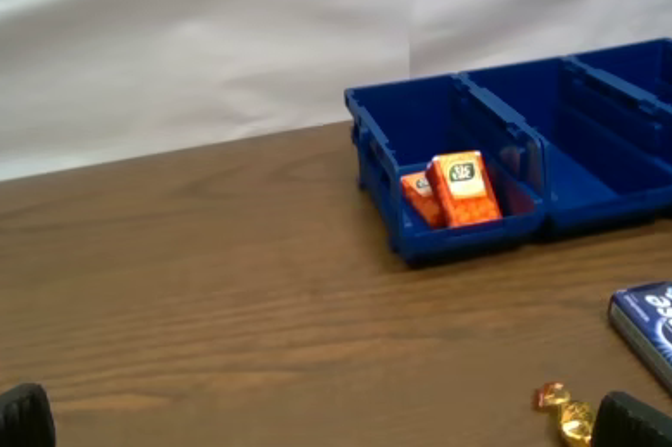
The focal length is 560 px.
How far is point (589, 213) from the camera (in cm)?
37.9
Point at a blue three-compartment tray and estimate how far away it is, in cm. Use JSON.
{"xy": [617, 132], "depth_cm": 42.7}
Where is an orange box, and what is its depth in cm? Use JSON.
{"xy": [458, 180], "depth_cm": 39.4}
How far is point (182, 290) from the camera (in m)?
0.403
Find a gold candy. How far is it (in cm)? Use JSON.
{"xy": [574, 415], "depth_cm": 26.8}
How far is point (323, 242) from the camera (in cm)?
43.4
